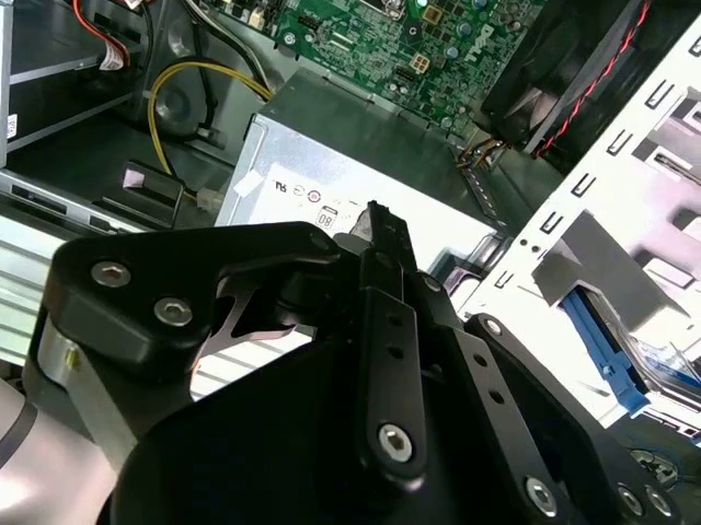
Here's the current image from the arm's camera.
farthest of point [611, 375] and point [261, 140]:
Point [611, 375].
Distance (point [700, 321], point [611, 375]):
22.6cm.
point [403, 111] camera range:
33.8cm.
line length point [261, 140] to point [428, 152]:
12.8cm.
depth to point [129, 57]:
30.1cm.
